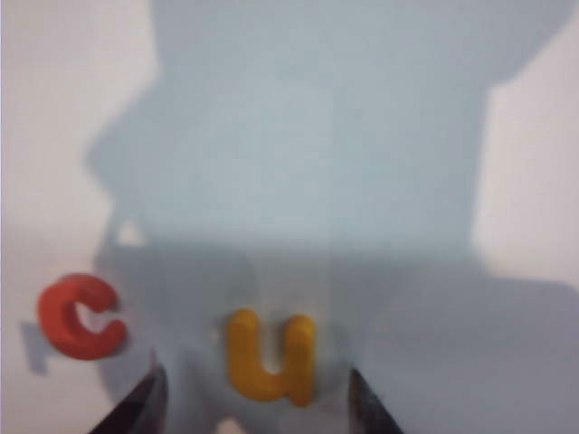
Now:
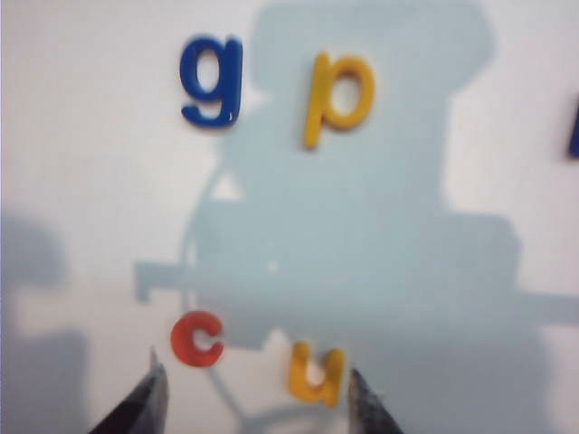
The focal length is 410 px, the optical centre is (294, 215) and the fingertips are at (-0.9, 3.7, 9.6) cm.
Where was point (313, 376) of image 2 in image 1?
[268, 361]
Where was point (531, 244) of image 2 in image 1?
out of view
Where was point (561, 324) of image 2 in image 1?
out of view
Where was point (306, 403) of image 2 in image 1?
[262, 401]
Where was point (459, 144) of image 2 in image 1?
out of view
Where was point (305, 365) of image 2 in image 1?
[253, 345]
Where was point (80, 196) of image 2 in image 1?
out of view
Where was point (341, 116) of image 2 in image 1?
out of view
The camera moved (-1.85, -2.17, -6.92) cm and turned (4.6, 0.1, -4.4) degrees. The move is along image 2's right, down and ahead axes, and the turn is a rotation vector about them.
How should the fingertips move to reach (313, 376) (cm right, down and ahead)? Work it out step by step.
In image 1: (268, 361)
Lens distortion: small
With the camera's turn undone = (268, 361) rotated by (-4.6, -0.1, 4.4) degrees = (254, 397)
Parallax in x = 254 - 313 = -59 px
Pixels from centre = 254 - 294 = -40 px
Depth = (focal length × move right - pixels from centre × move ahead) / parallax = (410 × (-1.85) - (-40) × (-6.92)) / (-59) = (-758.5 - 276.8) / (-59) = -1035.3 / (-59) = 17.5 cm
Right of the camera = (x - centre x) × depth / focal length = (313 - 294) × 17.5 / 410 = 0.8 cm
Down from the camera = (y - centre y) × depth / focal length = (376 - 215) × 17.5 / 410 = 6.9 cm
From the fingertips = (right, down, depth) - fingertips = (0.8, 6.9, 17.5) - (-0.9, 3.7, 9.6) = (1.7, 3.2, 7.9) cm
Between the fingers? no
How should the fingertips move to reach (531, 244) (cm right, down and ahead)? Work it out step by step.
In image 1: out of view, so can't triangulate
Depth ≈ 15.0 cm
Right of the camera = (x - centre x) × depth / focal length = (531 - 294) × 15.0 / 410 = 8.7 cm
Down from the camera = (y - centre y) × depth / focal length = (244 - 215) × 15.0 / 410 = 1.1 cm
From the fingertips = (right, down, depth) - fingertips = (8.7, 1.1, 15.0) - (-0.9, 3.7, 9.6) = (9.6, -2.6, 5.4) cm
Between the fingers? no
